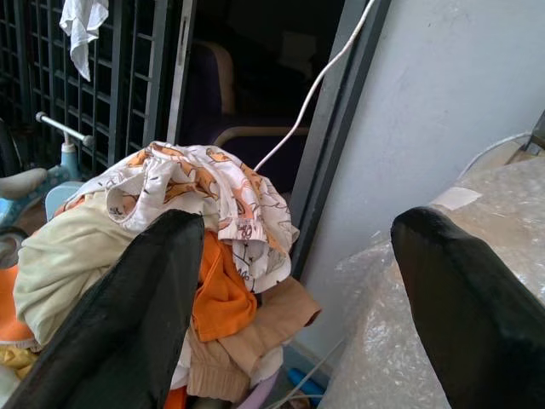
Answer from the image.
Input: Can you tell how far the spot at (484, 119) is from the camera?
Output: Its depth is about 684 millimetres.
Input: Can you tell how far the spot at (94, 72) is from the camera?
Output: Its depth is about 1320 millimetres.
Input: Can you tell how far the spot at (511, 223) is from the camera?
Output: Its depth is about 265 millimetres.
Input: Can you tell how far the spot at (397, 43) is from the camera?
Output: Its depth is about 750 millimetres.
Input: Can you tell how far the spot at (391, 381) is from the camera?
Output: Its depth is about 279 millimetres.
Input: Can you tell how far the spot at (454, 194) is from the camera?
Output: Its depth is about 307 millimetres.
